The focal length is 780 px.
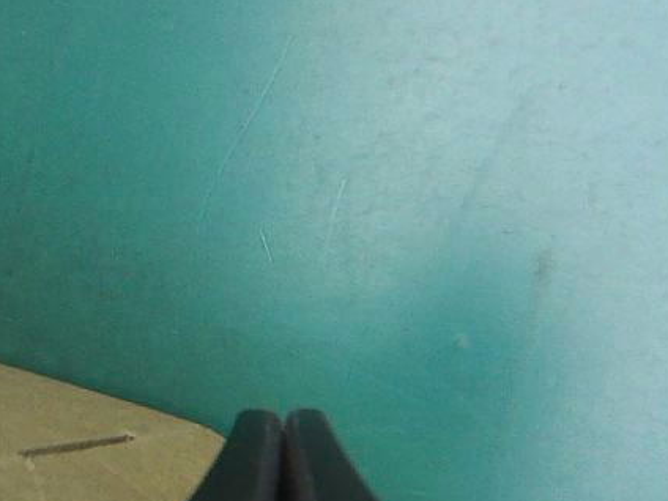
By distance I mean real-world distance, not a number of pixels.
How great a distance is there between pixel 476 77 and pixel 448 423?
117mm

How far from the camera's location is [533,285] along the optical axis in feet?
0.866

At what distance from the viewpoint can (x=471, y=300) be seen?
0.877ft

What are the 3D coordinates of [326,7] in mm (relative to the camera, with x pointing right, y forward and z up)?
(-3, 276, 85)

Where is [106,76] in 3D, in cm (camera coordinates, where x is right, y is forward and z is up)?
(-8.6, 29.1, 6.6)

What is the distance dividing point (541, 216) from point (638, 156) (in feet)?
0.113

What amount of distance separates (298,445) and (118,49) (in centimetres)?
22.5

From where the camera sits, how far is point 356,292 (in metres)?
0.274

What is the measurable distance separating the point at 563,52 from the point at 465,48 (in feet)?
0.101

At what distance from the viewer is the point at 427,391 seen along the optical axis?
0.270 meters

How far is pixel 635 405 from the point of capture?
25.9 cm

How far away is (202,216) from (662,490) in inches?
7.02

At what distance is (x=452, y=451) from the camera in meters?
0.268

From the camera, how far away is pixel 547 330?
0.263 meters

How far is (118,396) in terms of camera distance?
290mm

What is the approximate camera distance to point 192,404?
0.285 meters

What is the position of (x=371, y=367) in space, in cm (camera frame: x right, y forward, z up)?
(1.3, 27.3, -4.1)
